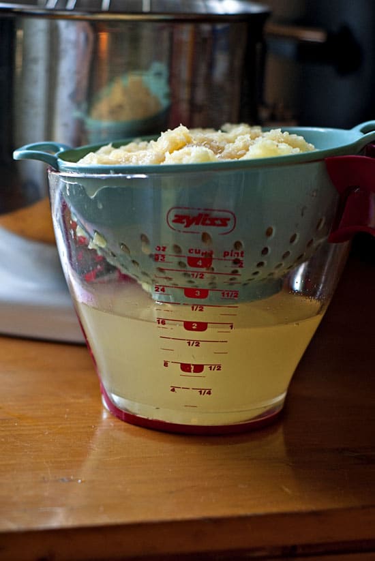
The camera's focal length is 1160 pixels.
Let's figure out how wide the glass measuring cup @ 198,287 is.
Roughly 13.7 centimeters.
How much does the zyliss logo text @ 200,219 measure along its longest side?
Roughly 3.3 centimeters.
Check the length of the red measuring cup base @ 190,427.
Roughly 9.0 centimeters.
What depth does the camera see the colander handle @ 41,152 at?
Roughly 60.6 centimeters.
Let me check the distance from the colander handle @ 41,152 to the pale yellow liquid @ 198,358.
Roughly 13.5 centimeters.
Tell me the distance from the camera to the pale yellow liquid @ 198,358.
Roughly 60.3 centimeters.
